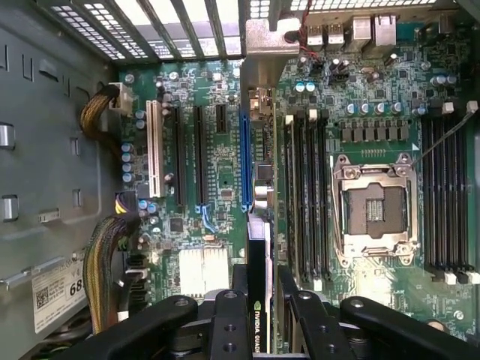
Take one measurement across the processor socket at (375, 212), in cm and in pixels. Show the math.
True size: about 8.3 cm
Edge pixels: (374, 164), (376, 256)
Apparent size = sqrt((376 - 374)^2 + (256 - 164)^2) = 92 px
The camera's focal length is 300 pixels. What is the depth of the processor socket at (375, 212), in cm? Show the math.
Distance = focal length * true size / apparent size = 300 * 8.3 / 92 = 27.1 cm
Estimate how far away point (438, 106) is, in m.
0.256
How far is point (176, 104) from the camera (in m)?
0.271
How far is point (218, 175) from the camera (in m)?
0.271
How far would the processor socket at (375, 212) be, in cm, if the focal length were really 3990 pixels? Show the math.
Distance = focal length * true size / apparent size = 3990 * 8.3 / 92 = 360.0 cm
